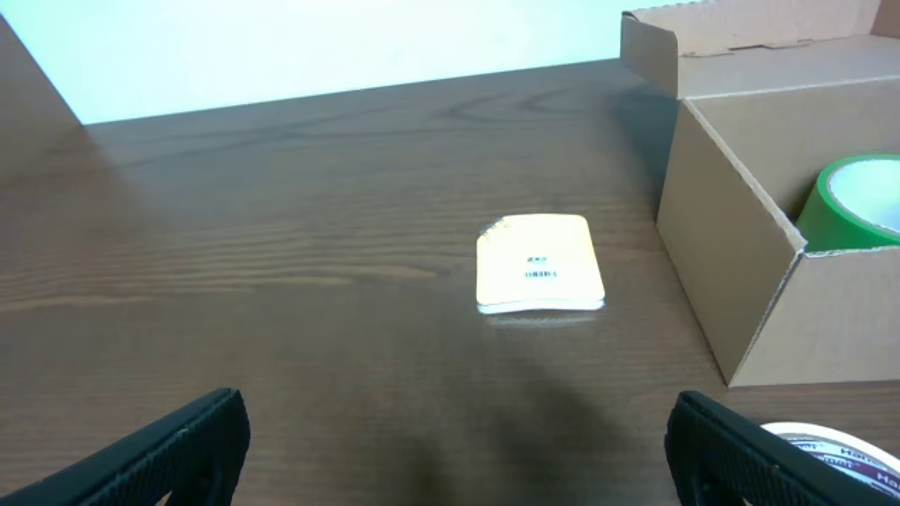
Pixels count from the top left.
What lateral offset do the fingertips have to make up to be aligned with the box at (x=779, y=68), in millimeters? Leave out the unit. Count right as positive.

220

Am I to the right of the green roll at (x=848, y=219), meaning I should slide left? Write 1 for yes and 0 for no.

0

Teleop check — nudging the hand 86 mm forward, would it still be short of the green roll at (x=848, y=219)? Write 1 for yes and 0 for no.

1

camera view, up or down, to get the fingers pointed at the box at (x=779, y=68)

up

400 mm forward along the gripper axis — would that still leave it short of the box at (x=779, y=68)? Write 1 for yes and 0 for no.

0

